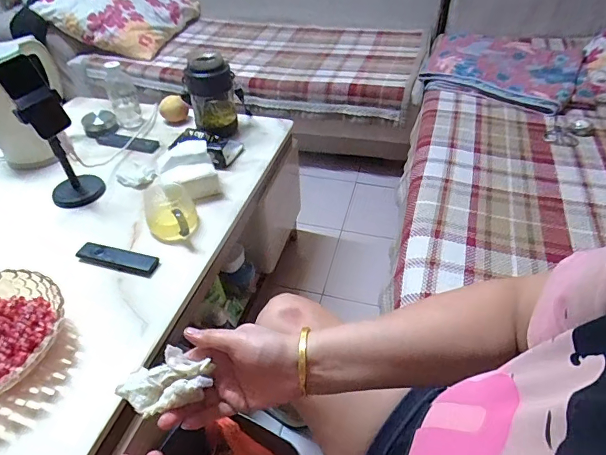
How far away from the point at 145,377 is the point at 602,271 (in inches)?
15.26

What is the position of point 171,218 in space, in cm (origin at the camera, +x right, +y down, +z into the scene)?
(-25.3, -1.8, 78.4)

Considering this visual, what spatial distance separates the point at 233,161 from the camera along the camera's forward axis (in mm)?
1013

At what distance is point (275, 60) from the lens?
1661mm

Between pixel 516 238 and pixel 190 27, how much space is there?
1.77m

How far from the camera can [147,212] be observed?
788 mm

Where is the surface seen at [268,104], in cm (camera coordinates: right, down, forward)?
(-13.2, -47.3, 156.2)

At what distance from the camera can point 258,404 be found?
415mm

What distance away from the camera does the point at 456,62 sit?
5.112ft

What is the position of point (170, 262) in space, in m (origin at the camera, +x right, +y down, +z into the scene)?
(-0.248, 0.065, 0.762)

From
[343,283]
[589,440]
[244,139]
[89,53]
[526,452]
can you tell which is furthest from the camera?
[89,53]

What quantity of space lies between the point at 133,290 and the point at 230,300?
0.35m

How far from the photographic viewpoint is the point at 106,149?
105.5 centimetres

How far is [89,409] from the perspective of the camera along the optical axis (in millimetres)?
553

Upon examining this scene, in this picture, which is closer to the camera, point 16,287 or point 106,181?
point 16,287

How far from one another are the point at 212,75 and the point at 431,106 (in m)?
0.80

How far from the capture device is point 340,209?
1777mm

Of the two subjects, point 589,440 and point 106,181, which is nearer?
point 589,440

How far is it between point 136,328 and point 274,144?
60.4 centimetres

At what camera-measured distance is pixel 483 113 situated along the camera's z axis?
1367 millimetres

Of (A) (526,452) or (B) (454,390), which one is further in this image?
(B) (454,390)

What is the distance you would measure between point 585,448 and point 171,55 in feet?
6.36

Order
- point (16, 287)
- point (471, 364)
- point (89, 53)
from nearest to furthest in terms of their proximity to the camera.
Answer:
point (471, 364), point (16, 287), point (89, 53)
